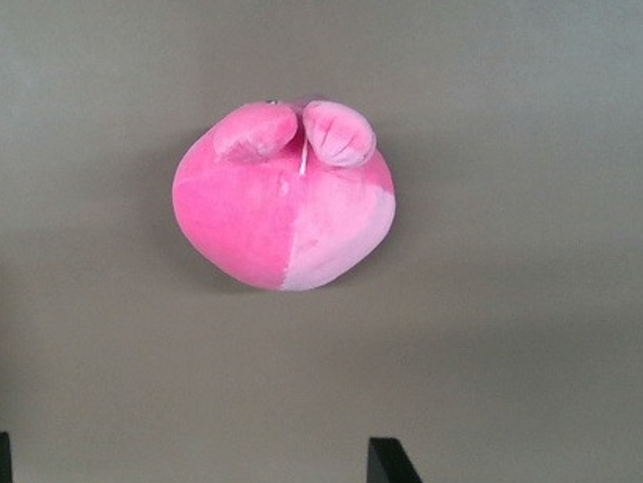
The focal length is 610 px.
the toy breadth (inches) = 7
